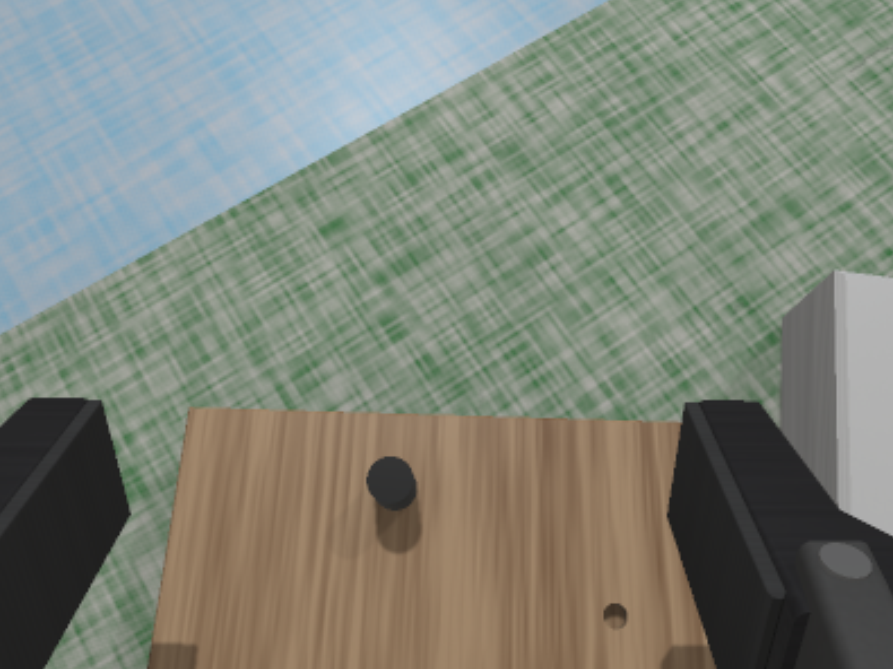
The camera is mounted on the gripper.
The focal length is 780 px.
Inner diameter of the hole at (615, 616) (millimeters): 4 mm
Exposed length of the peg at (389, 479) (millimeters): 10 mm
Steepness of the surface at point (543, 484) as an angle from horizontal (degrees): 0 degrees
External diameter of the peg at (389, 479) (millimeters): 8 mm
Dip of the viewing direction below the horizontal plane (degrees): 71 degrees
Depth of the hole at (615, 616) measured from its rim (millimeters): 3 mm
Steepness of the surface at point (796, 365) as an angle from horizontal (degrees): 90 degrees
